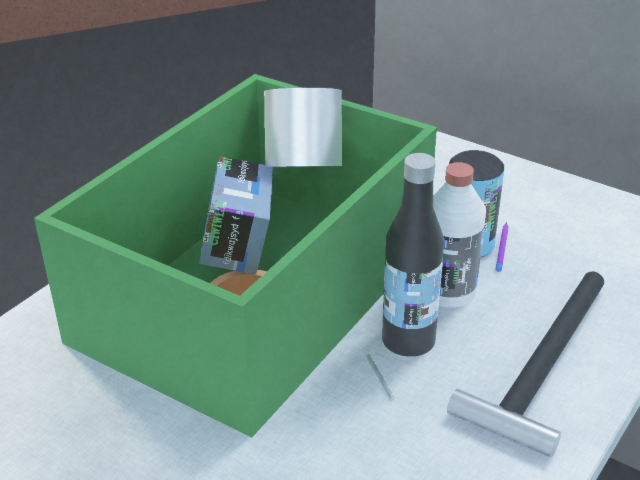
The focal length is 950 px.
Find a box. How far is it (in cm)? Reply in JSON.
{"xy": [237, 215], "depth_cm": 103.1}
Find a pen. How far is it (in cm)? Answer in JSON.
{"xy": [502, 247], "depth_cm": 118.6}
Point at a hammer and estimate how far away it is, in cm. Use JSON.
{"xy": [530, 380], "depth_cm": 97.3}
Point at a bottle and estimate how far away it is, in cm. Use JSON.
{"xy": [459, 235], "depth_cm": 104.5}
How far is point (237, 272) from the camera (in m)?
1.079
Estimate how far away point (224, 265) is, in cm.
106.7
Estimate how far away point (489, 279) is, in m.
1.147
